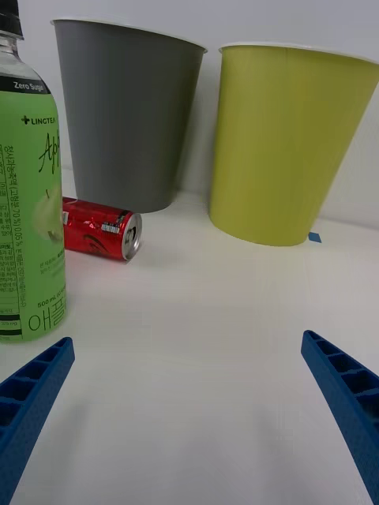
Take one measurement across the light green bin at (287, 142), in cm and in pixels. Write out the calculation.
True size ≈ 23.3 cm
Opposite edges: (286, 245), (301, 48)
Size in pixels = √((301 - 286)² + (245 - 48)²) = 198 px
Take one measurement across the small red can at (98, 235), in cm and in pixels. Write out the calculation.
True size ≈ 5.4 cm
Opposite edges: (94, 255), (105, 205)
Size in pixels = √((105 - 94)² + (255 - 205)²) = 51 px
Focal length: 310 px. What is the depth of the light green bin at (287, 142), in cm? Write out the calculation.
Distance from the camera = focal length × true size / size in pixels = 310 × 23.3 / 198 = 36.5 cm
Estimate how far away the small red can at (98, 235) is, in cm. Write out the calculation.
Distance from the camera = focal length × true size / size in pixels = 310 × 5.4 / 51 = 32.8 cm
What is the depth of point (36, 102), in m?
0.159
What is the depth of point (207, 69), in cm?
49.0
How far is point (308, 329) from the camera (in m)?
0.279
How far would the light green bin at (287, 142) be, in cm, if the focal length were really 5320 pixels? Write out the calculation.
Distance from the camera = focal length × true size / size in pixels = 5320 × 23.3 / 198 = 626.0 cm
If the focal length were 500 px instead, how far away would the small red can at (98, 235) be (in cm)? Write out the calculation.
Distance from the camera = focal length × true size / size in pixels = 500 × 5.4 / 51 = 52.9 cm
